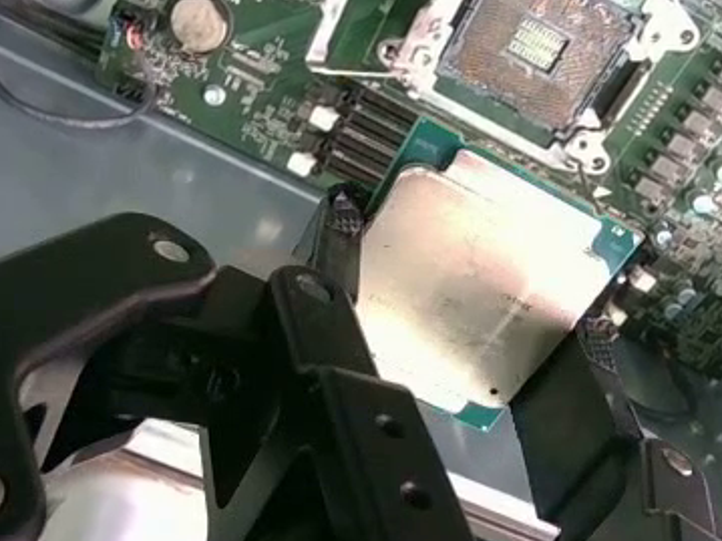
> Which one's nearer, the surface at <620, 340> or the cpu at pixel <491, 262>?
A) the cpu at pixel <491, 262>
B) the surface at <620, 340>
A)
